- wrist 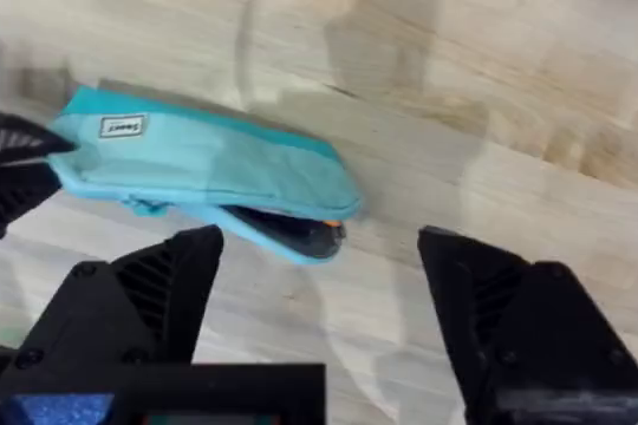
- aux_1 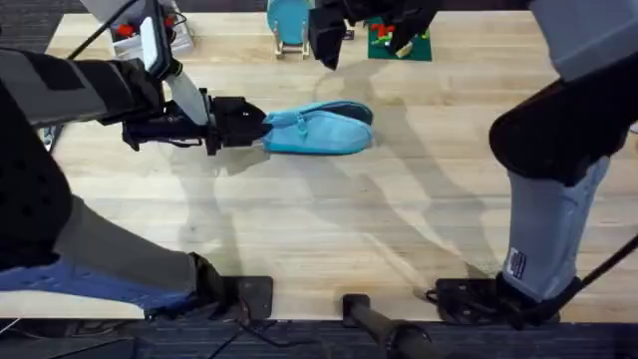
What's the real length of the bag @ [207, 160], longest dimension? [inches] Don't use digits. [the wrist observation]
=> Nine inches.
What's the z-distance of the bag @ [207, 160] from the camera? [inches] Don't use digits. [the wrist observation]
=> Eleven inches.
